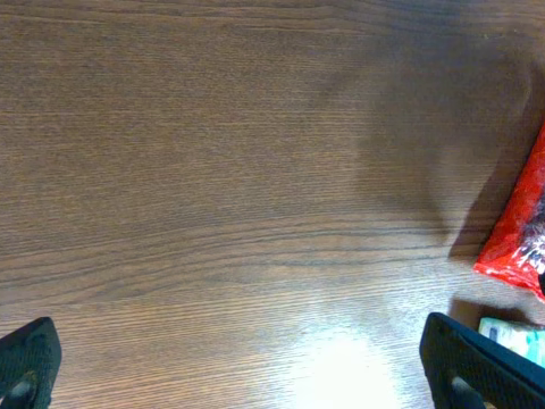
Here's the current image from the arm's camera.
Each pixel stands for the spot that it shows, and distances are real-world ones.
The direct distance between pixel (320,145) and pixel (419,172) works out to 83 mm.
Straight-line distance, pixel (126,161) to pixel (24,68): 78 mm.
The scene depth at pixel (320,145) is 263 mm.
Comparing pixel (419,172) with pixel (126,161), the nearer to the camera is pixel (126,161).
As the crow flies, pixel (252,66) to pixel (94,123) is 107 mm.
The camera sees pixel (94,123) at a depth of 216 mm.
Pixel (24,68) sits 202 mm from the camera.
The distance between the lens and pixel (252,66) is 243 mm.
